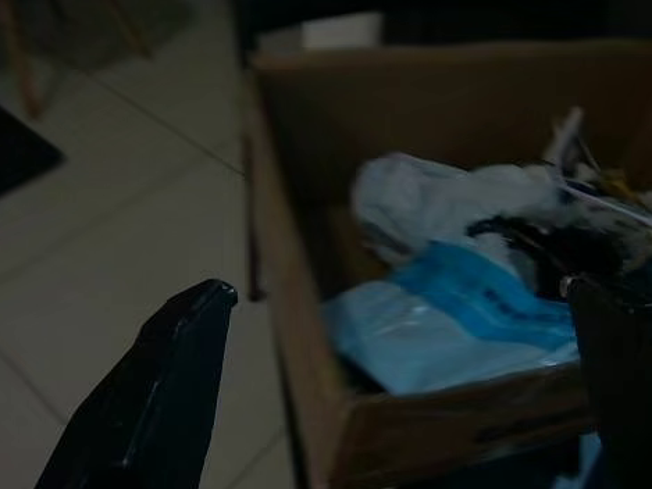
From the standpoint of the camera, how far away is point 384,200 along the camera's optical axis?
50.3cm

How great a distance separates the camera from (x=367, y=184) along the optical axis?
1.710 ft

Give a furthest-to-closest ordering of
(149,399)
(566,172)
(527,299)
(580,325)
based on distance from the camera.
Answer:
(566,172), (527,299), (580,325), (149,399)

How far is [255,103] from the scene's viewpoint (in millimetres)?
435

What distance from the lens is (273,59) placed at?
483 mm

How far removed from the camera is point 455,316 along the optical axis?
1.377ft

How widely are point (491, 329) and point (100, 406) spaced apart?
0.367 metres

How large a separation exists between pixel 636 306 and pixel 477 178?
46.8 cm

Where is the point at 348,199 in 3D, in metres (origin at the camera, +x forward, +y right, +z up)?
(0.604, 0.024, 0.048)

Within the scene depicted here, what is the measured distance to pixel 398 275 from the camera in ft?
1.519

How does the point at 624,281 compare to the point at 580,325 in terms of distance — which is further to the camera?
the point at 624,281

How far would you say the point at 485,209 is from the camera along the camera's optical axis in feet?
1.630

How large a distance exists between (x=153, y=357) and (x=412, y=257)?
41.8 cm

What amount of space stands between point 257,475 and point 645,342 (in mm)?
820

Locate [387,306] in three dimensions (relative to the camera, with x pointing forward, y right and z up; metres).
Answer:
(0.442, 0.047, -0.047)

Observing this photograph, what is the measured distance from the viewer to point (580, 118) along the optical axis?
0.591 meters

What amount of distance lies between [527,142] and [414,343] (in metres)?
0.309

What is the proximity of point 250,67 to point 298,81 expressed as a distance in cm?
4.3

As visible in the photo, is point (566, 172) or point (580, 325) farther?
point (566, 172)

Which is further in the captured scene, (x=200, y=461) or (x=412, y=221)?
(x=412, y=221)

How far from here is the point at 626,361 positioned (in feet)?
0.275

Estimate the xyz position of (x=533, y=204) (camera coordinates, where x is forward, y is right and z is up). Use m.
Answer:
(0.490, 0.181, 0.035)

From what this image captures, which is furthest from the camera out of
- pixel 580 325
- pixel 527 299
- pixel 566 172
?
pixel 566 172
